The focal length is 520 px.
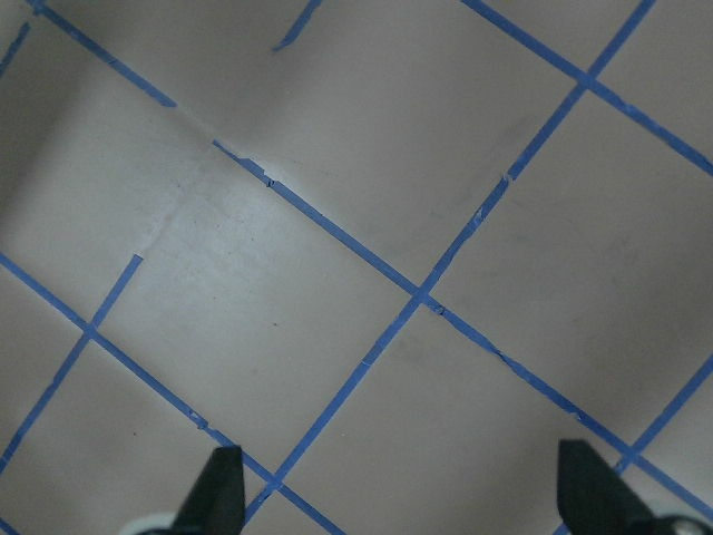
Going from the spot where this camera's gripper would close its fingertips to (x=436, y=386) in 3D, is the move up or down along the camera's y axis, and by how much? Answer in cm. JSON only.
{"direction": "down", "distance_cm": 5.5}

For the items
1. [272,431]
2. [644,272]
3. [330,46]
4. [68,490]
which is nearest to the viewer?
[644,272]

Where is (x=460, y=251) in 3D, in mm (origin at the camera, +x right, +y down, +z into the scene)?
(94, -15, 481)

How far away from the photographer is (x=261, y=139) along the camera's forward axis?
50.3cm

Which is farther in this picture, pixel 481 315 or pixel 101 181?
pixel 101 181

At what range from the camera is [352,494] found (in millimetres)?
512

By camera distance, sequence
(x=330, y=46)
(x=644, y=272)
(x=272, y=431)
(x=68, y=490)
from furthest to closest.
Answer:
(x=68, y=490)
(x=272, y=431)
(x=330, y=46)
(x=644, y=272)

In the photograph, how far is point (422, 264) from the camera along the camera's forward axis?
0.487 metres

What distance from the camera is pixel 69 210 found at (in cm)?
53.8

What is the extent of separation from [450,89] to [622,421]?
1.114ft

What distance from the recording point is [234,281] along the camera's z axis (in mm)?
516

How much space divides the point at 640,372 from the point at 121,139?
544 mm

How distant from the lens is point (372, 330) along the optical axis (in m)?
0.498

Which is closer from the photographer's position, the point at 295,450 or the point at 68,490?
the point at 295,450

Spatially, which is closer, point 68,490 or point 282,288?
point 282,288

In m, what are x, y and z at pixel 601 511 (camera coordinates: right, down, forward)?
(0.056, 0.056, 0.119)

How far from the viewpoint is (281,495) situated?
0.523 m

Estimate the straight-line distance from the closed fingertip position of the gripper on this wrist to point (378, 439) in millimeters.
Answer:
361

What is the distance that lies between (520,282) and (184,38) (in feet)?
1.313

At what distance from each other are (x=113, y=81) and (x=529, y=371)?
0.497 meters

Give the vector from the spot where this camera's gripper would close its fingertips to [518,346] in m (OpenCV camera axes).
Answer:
(0.136, 0.015, 0.318)

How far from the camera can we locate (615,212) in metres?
0.458

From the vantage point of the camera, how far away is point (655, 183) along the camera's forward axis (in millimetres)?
451

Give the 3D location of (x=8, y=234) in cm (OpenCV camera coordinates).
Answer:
(-37.4, -3.5, 55.1)

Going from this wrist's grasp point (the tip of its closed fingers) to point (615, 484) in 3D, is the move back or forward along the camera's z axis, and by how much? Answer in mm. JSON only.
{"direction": "back", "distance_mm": 42}

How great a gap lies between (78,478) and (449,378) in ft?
1.357

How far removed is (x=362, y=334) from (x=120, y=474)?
0.304 m
